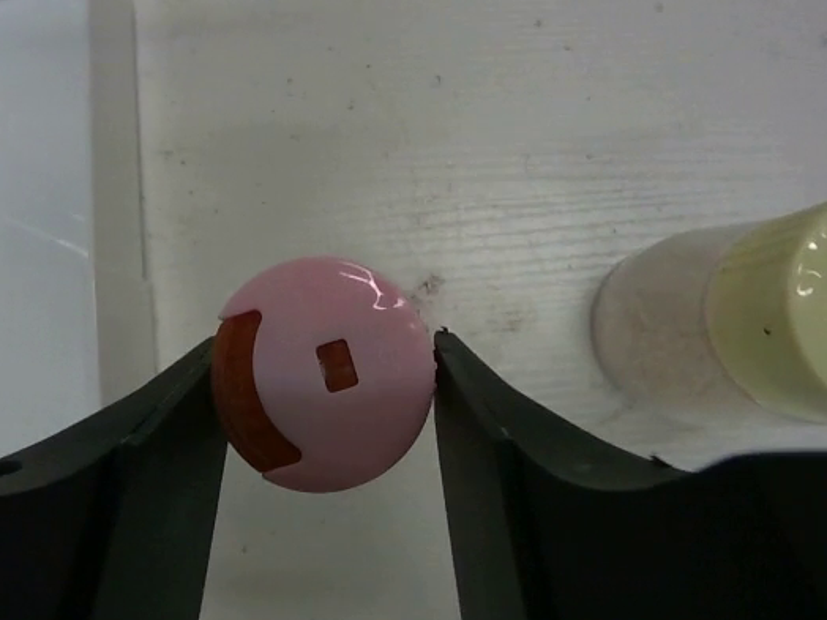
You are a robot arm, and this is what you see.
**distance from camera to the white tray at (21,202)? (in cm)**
The depth is 24.6 cm.

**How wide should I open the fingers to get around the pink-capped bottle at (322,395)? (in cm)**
Around 4.4 cm across.

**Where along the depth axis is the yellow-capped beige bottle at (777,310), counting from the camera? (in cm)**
The depth is 11.9 cm.

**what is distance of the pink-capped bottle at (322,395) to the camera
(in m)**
The depth is 0.119 m.

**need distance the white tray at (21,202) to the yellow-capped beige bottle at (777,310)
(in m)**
Roughly 0.251 m.

